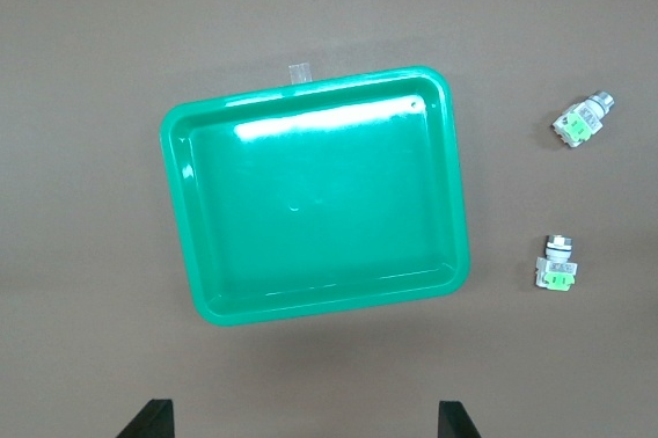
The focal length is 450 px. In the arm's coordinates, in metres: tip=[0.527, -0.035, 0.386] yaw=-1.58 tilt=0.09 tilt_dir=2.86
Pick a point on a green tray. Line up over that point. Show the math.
Green tray: at (317, 202)
Spot straight below the gripper: (335, 234)
Offset right in the picture ≈ -0.021 m
Offset up in the picture ≈ 0.041 m
Picture right, in the arm's axes = (cos(yaw), sin(yaw)) = (cos(-1.58), sin(-1.58)) = (-0.009, -1.000)
Picture up, in the arm's axes = (-sin(yaw), cos(yaw)) = (1.000, -0.009)
Move = offset right * picture right + offset up * picture up = -0.021 * (-0.009, -1.000) + 0.041 * (1.000, -0.009) = (0.041, 0.021) m
Target = tip + move = (0.527, -0.035) + (0.041, 0.021) = (0.568, -0.014) m
Length of the move = sqrt(0.041^2 + 0.021^2) = 0.046 m
Lined up before moving (within 0.02 m)? 0.046 >= 0.02, so no
